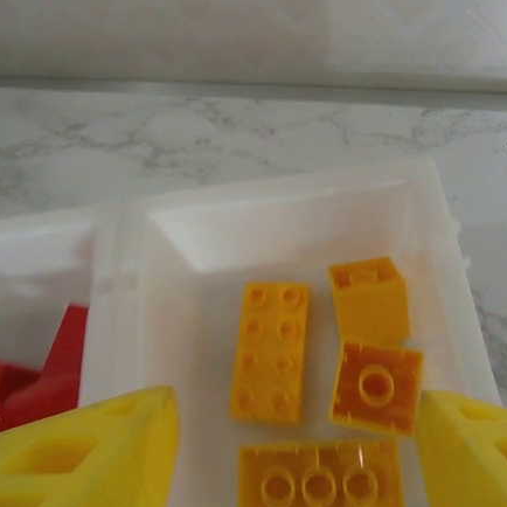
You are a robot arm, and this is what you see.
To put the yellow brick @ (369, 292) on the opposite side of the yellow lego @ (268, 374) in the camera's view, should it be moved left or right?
left

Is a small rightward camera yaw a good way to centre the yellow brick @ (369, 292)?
yes

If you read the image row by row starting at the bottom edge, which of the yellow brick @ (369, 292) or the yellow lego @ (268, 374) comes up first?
the yellow lego

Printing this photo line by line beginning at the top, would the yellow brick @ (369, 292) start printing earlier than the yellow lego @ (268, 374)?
yes

